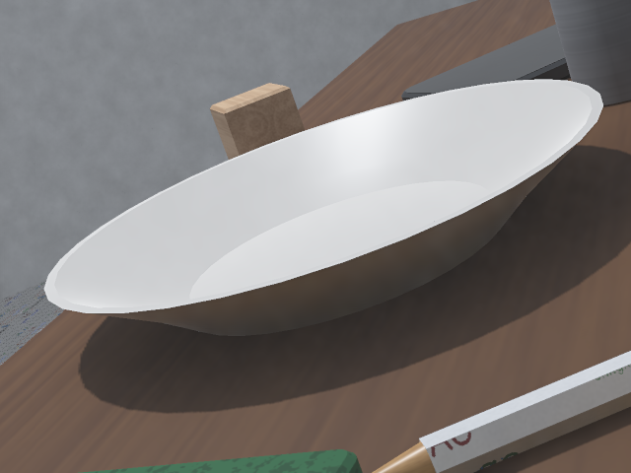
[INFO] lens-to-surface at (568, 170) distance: 33 cm
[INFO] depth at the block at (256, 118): 47 cm
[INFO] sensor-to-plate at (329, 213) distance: 35 cm
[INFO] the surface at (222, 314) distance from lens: 26 cm
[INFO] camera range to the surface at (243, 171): 38 cm
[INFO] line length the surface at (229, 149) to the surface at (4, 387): 20 cm
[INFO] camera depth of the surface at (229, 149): 48 cm
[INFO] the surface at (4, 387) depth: 31 cm
